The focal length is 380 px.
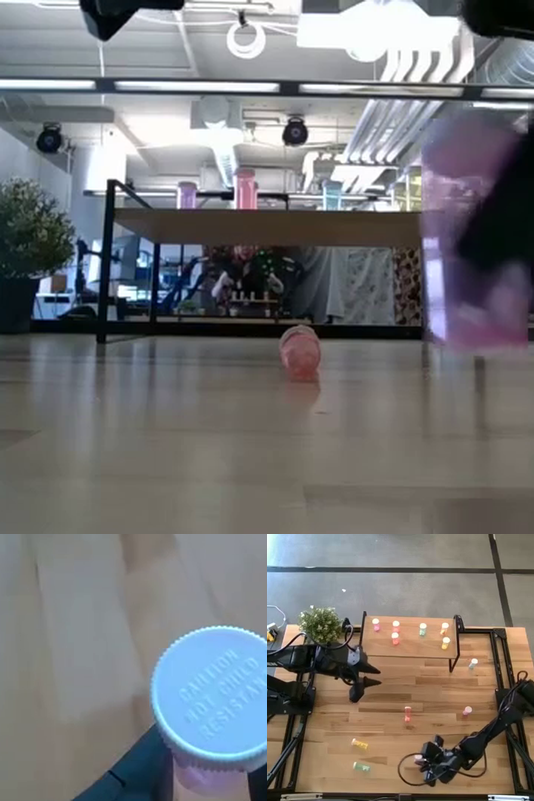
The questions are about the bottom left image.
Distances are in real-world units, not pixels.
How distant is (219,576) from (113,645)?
60 millimetres

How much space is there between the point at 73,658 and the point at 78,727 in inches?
1.46

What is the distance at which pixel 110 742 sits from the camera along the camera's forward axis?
6.49 inches

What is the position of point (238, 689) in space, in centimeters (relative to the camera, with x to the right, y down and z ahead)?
(1.8, 0.4, 6.5)

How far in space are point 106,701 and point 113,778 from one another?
0.103 m

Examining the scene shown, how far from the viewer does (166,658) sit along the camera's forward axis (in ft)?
0.233

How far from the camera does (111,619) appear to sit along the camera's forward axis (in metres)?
0.194

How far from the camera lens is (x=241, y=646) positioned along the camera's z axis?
6.8cm

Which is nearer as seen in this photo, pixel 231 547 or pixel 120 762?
pixel 120 762

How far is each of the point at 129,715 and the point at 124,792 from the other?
0.331 ft

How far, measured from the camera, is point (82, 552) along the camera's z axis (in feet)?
0.736

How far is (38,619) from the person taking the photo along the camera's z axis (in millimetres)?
215

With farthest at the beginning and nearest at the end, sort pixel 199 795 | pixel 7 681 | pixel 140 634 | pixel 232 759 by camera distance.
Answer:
1. pixel 7 681
2. pixel 140 634
3. pixel 199 795
4. pixel 232 759

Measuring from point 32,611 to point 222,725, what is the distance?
176 millimetres

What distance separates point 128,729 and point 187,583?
0.076m

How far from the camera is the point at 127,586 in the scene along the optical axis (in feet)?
0.655

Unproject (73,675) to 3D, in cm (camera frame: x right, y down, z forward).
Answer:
(-2.8, 0.4, 18.8)

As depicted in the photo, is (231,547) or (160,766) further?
(231,547)

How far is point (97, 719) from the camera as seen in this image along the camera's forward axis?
0.565 feet

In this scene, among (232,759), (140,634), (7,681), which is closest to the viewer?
(232,759)

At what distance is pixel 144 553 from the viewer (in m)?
0.205

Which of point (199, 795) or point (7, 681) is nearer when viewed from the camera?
point (199, 795)

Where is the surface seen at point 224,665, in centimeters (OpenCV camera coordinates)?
(1.6, 0.0, 6.8)
